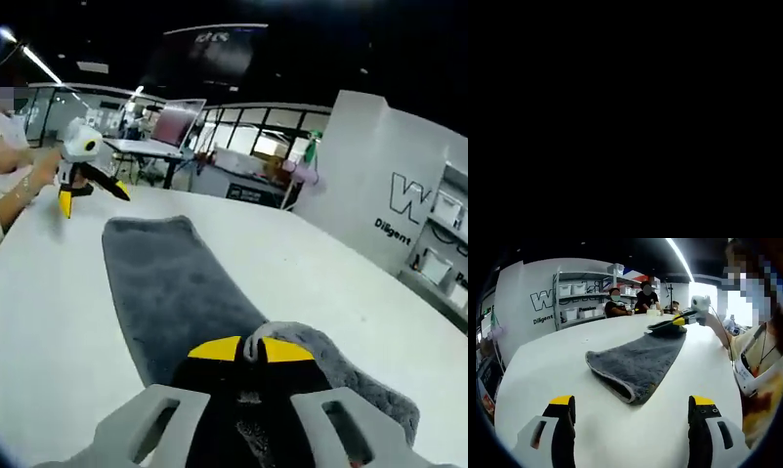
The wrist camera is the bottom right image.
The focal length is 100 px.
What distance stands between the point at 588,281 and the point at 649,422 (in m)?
3.185

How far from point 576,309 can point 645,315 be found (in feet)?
5.040

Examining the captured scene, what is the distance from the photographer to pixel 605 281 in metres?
2.534

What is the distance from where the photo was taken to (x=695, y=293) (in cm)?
387.9

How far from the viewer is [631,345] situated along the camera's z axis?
33.8 centimetres

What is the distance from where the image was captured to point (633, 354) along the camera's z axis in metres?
0.277

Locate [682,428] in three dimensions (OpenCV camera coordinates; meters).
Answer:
(0.073, 0.105, 0.099)

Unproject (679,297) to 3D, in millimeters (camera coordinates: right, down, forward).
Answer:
(2693, -3063, 4572)

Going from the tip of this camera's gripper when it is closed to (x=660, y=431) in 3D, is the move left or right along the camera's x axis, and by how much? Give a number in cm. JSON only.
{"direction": "right", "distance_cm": 4.2}

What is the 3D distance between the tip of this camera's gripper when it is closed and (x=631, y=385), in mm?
34

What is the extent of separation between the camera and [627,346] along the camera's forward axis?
0.325 meters

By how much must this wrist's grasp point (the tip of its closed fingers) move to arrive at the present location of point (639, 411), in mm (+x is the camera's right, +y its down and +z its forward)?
(15, 39, 11)

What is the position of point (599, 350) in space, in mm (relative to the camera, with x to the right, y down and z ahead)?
(-110, -10, 344)

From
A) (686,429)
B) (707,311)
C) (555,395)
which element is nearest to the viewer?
(686,429)

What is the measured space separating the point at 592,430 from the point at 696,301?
1.553 ft

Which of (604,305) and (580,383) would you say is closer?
(580,383)

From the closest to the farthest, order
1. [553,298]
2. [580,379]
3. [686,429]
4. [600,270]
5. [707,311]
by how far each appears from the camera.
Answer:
[686,429] < [580,379] < [707,311] < [553,298] < [600,270]

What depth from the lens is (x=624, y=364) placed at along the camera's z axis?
21.7 centimetres

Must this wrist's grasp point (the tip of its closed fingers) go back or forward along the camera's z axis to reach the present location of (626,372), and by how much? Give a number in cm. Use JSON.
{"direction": "forward", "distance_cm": 7.0}

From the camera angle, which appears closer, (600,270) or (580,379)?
(580,379)

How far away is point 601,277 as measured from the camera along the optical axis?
2125 millimetres

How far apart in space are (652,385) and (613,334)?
393 mm

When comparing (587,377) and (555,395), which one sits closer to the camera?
(555,395)

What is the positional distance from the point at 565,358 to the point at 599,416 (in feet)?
0.821

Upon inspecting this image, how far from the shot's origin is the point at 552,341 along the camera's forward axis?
480 millimetres

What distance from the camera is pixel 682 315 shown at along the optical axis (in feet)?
1.167

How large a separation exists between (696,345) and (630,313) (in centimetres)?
123.4
